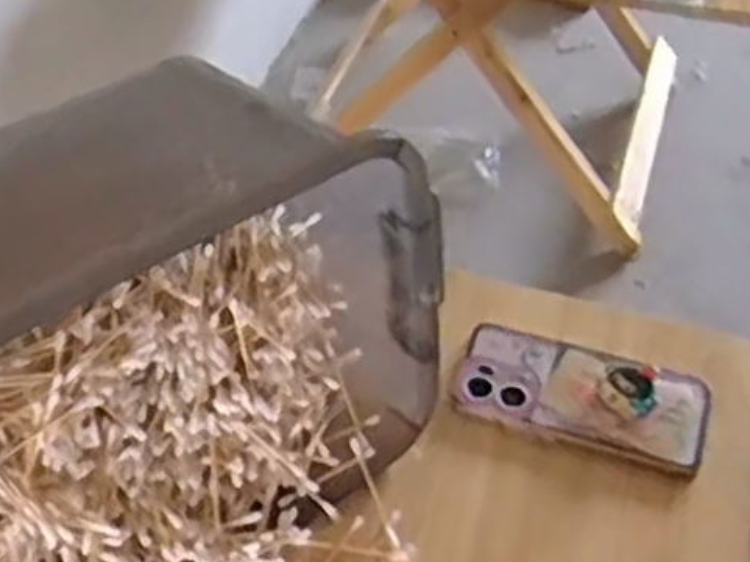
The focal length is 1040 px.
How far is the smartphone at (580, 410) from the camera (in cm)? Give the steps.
Edges: (458, 361), (705, 433)
Actual span parallel to the image plane ≈ 17.4 cm
Apparent span = √((705 − 458)² + (433 − 361)²) = 257 px
Depth = focal length × actual span ÷ apparent span = 1040 × 17.4 ÷ 257 = 70.4 cm
